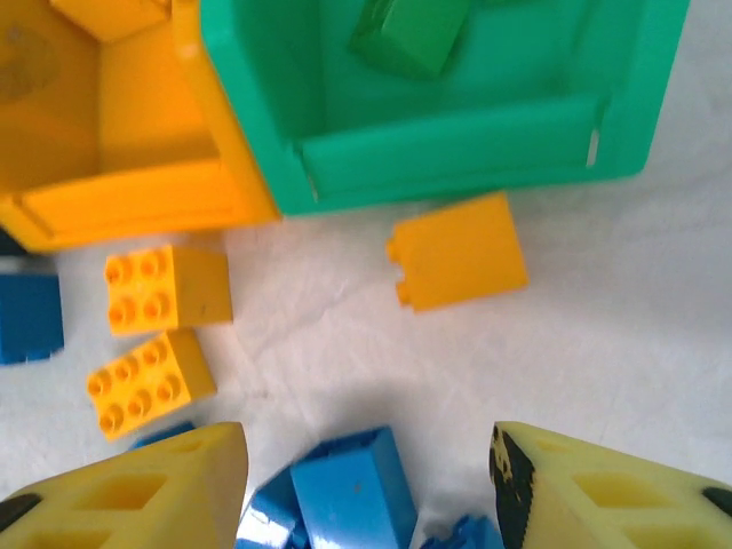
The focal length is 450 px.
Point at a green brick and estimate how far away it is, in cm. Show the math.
Location: (403, 37)
Opposite edges: (351, 38), (455, 38)
Apparent span = 455 − 351 = 104 px
True span ≈ 4.0 cm
Distance = focal length × true span ÷ apparent span = 450 × 4.0 ÷ 104 = 17.3 cm
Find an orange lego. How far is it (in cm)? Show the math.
Location: (459, 252)
Opposite edges: (402, 268), (517, 238)
Apparent span = √((517 − 402)² + (268 − 238)²) = 119 px
True span ≈ 3.8 cm
Distance = focal length × true span ÷ apparent span = 450 × 3.8 ÷ 119 = 14.4 cm
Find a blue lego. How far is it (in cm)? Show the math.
Location: (31, 325)
Opposite edges: (32, 275), (32, 359)
Apparent span = 359 − 275 = 84 px
True span ≈ 4.1 cm
Distance = focal length × true span ÷ apparent span = 450 × 4.1 ÷ 84 = 22.0 cm
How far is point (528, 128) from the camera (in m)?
0.137
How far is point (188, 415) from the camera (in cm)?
20.8
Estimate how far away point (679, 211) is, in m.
0.159
